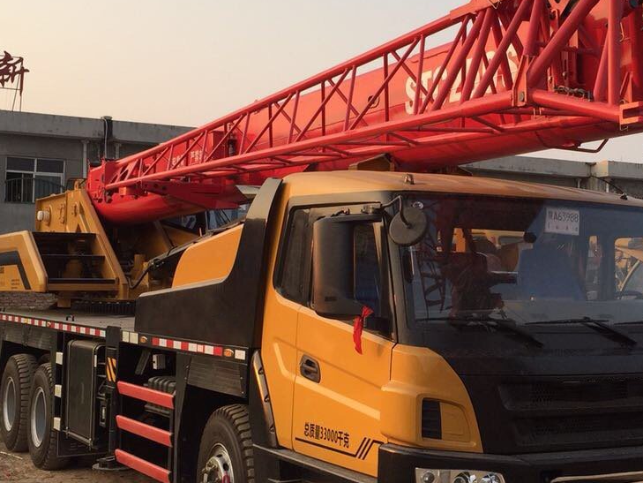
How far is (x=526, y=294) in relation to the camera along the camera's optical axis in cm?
535

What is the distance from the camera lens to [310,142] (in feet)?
25.0

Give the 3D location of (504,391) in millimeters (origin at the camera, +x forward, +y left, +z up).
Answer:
(5018, -892, -729)

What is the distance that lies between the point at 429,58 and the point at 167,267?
320cm

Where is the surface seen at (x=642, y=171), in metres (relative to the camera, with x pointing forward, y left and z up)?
(35.20, -11.12, 2.41)

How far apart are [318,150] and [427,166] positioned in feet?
3.02

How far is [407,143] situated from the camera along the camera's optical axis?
7061 millimetres

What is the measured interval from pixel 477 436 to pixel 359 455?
0.60 metres

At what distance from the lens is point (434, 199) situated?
5.44 m

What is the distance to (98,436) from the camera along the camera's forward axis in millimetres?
8680

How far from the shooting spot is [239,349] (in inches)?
248

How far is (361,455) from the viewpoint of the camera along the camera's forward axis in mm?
5150

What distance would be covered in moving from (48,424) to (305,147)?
4.08 m

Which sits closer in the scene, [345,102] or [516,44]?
[516,44]

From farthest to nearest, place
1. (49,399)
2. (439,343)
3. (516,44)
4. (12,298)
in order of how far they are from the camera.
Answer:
1. (12,298)
2. (49,399)
3. (516,44)
4. (439,343)

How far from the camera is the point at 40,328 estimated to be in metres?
10.5

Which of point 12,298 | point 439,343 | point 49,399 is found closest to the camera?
point 439,343

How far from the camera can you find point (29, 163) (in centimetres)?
3018

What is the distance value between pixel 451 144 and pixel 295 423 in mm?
2185

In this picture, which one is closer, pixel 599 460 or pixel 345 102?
pixel 599 460

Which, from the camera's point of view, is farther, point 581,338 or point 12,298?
point 12,298

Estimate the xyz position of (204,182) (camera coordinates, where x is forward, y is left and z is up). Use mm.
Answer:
(10005, 1105, 564)

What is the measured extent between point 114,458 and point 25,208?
72.7 feet
